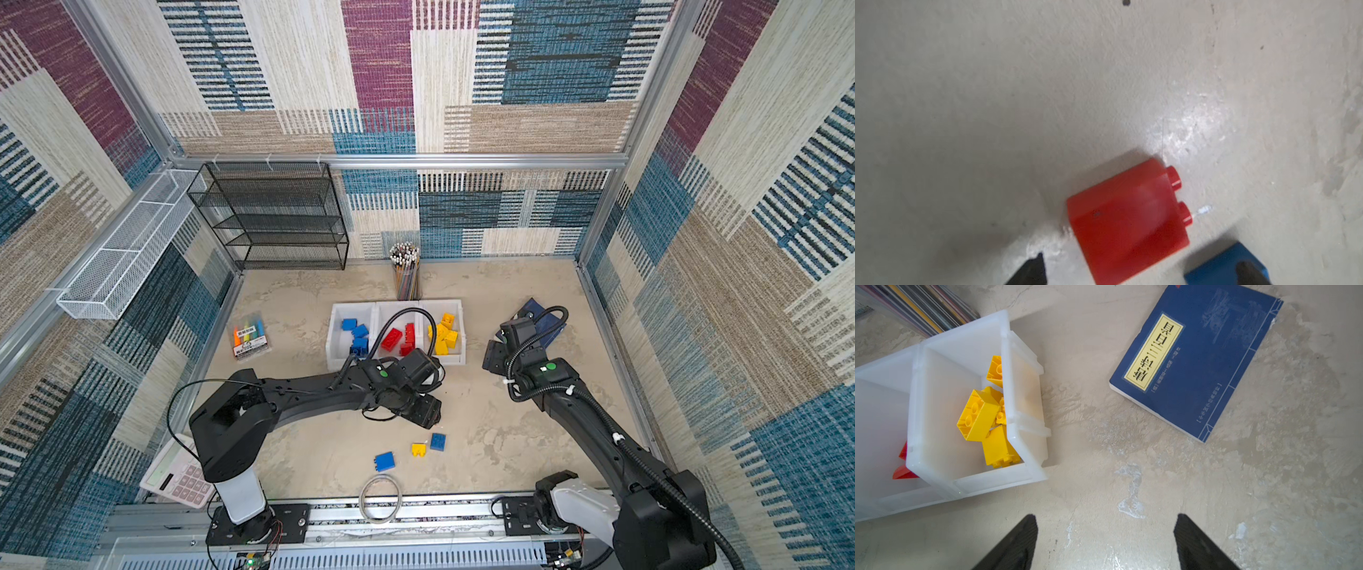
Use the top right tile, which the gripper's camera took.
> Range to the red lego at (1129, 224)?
4.1 inches, roughly.
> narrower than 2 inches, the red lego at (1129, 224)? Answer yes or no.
Yes.
